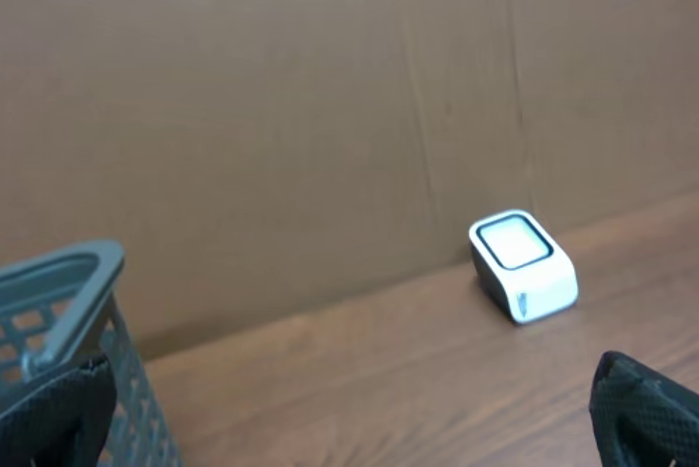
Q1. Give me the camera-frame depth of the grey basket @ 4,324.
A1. 38.3 centimeters

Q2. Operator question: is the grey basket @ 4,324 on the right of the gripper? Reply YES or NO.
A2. NO

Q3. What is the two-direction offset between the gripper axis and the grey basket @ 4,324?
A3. left: 29.0 centimeters / down: 17.9 centimeters

